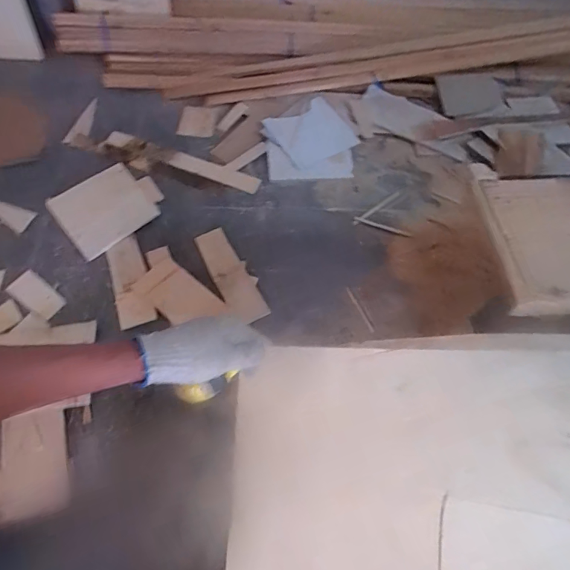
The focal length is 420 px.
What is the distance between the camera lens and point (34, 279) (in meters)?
1.533

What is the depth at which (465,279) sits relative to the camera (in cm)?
150.1

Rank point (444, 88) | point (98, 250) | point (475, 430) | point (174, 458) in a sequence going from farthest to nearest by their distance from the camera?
point (444, 88) > point (98, 250) > point (174, 458) > point (475, 430)

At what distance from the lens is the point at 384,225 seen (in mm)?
1729

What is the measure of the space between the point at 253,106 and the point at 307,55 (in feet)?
1.199

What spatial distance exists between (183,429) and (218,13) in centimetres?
201.3

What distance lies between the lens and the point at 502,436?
51.2cm

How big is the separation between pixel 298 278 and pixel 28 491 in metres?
1.105

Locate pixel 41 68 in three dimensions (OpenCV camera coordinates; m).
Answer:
(-1.375, -1.221, 2.360)

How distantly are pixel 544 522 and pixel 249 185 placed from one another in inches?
62.42

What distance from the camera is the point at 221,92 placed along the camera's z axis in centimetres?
207.7

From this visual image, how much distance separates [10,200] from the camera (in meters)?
1.754

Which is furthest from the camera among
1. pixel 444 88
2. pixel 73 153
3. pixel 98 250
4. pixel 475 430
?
pixel 444 88

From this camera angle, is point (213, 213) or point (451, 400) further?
point (213, 213)

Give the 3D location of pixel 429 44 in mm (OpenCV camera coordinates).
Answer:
(683, -1141, 1984)

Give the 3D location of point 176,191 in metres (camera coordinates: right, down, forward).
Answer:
(-0.460, -0.396, 1.777)

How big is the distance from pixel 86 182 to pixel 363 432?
162.4cm

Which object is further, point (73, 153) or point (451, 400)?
point (73, 153)

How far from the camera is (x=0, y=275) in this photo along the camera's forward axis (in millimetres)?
1550

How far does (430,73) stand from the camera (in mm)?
2028

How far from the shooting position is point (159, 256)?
1.602 metres

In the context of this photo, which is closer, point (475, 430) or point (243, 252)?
point (475, 430)

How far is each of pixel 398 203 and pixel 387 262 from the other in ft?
0.975
